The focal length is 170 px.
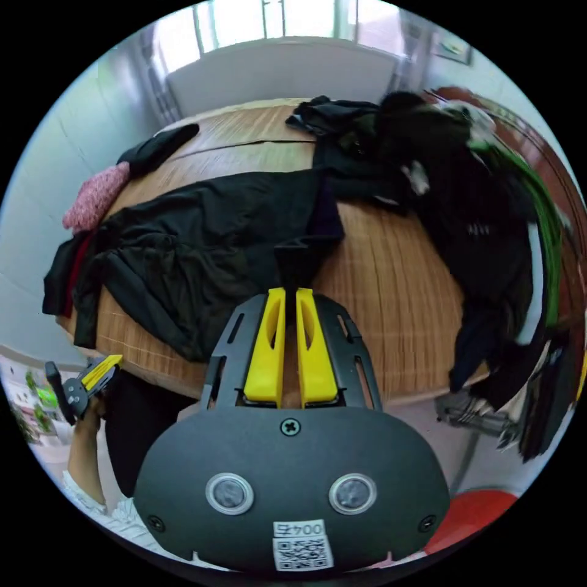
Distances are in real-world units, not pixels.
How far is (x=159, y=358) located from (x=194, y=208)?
1.150ft

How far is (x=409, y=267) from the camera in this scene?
30.1 centimetres

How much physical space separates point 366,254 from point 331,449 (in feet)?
1.085

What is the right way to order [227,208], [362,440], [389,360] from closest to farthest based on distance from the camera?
[362,440], [389,360], [227,208]

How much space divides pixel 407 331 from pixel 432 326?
6.3 cm

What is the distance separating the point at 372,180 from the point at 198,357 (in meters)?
0.521

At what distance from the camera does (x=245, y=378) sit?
0.064 metres

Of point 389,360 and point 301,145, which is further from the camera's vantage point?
point 301,145

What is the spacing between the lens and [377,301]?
0.925 ft

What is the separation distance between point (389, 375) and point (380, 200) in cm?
37.7

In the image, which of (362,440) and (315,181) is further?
(315,181)

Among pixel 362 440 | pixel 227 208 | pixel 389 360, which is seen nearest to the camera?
pixel 362 440

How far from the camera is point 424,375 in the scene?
0.234 meters

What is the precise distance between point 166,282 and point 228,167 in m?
0.394

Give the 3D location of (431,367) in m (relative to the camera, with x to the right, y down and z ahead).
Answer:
(0.252, 0.127, 0.237)

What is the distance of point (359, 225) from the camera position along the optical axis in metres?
0.335

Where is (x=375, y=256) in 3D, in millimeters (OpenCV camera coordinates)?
(161, -81, 310)

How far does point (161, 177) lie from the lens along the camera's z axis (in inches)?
17.07

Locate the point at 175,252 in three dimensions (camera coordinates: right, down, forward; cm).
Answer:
(-25.2, -9.5, 30.2)

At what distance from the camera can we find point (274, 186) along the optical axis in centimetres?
35.3

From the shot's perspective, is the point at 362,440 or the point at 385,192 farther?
the point at 385,192

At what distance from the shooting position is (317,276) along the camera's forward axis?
29.8cm

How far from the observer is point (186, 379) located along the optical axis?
247 millimetres
